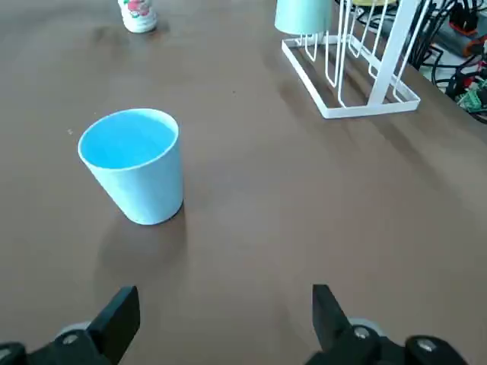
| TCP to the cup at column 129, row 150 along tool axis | 12.4 cm |
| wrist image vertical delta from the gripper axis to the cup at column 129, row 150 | 7.2 cm up |
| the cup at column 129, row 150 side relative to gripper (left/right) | Left |
